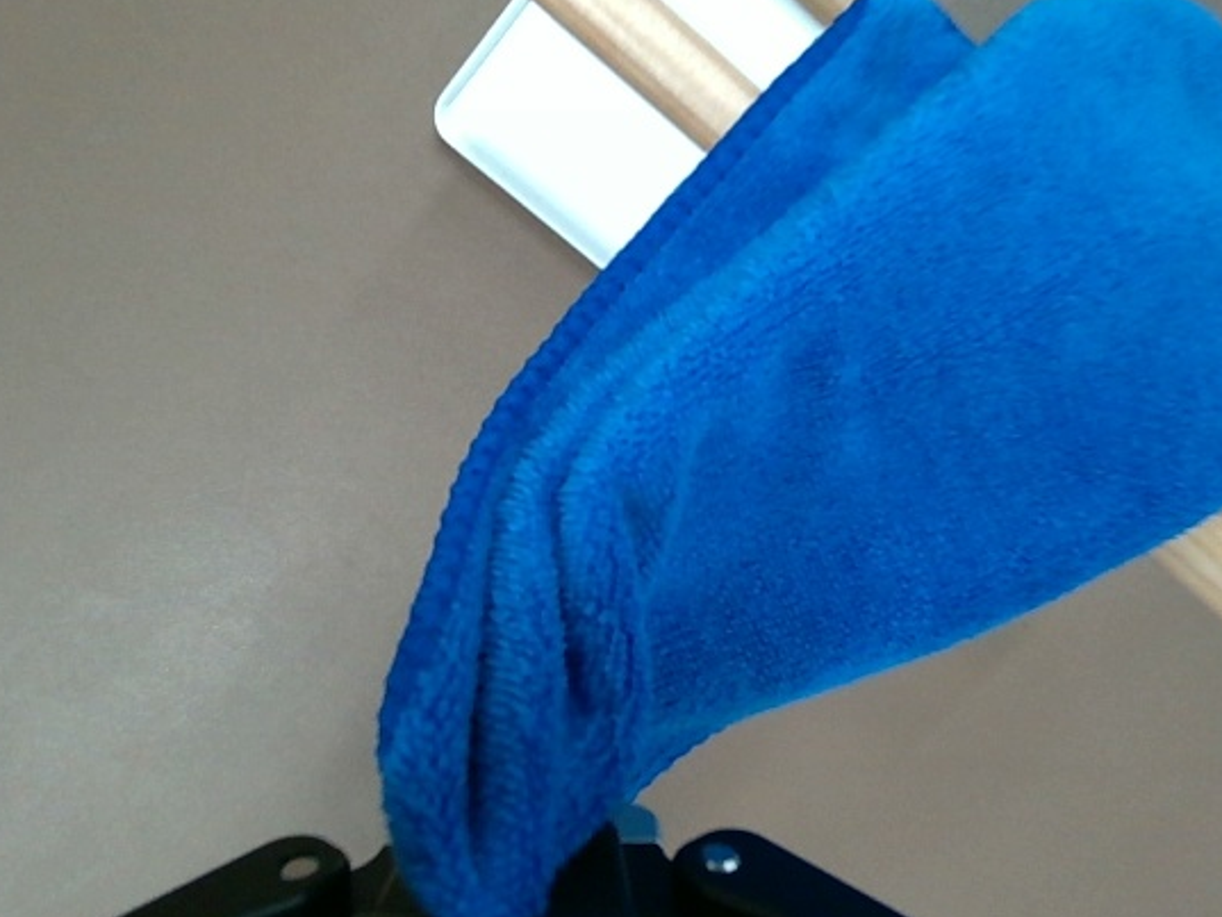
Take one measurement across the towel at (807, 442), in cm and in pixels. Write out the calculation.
Actual span ≈ 8.5 cm
Endpoints: (660, 210), (940, 650)
Span in pixels = √((940 - 660)² + (650 - 210)²) = 522 px
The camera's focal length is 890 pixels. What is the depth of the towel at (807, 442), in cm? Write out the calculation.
Distance from the camera = focal length × actual span / span in pixels = 890 × 8.5 / 522 = 14.5 cm
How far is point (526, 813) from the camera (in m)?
0.100
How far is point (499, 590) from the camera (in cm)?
10.7
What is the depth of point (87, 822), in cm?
32.5
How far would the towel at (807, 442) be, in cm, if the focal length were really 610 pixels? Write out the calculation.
Distance from the camera = focal length × actual span / span in pixels = 610 × 8.5 / 522 = 9.9 cm
